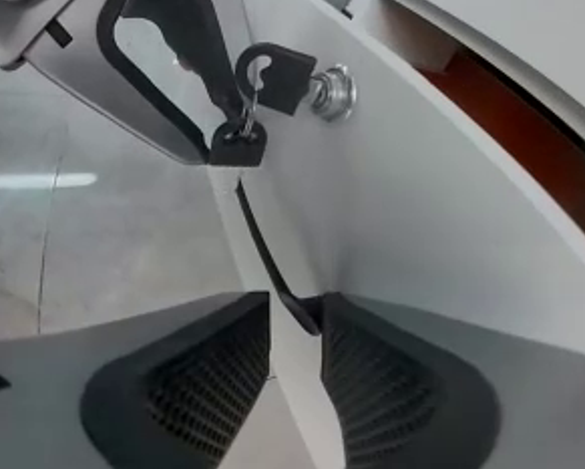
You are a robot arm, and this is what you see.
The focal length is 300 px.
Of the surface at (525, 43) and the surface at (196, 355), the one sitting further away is the surface at (525, 43).
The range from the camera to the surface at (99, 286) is 261 mm.
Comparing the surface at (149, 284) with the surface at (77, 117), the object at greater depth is the surface at (77, 117).
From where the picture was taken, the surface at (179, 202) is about 341 mm away.
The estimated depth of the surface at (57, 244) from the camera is 262 mm.
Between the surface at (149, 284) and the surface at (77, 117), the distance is 264 mm.
